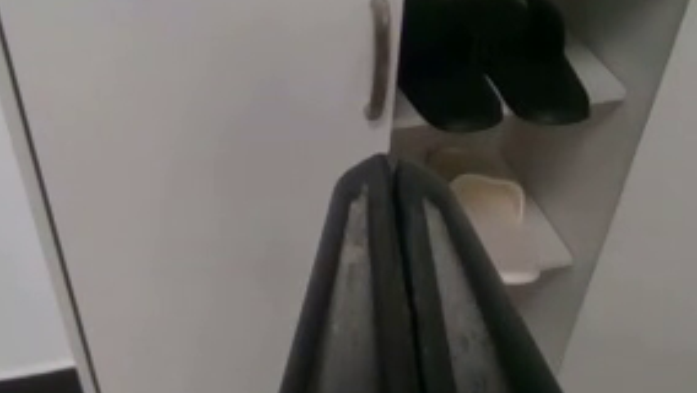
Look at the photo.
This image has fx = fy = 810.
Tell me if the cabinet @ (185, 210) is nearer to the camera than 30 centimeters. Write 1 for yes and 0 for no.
0

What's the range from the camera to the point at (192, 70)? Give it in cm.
52.7 centimeters.

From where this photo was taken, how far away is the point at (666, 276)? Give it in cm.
78.5 centimeters.

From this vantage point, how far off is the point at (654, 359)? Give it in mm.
850 millimeters.

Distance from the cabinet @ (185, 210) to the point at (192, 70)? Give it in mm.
118 millimeters.

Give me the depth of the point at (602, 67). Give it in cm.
79.5 centimeters.

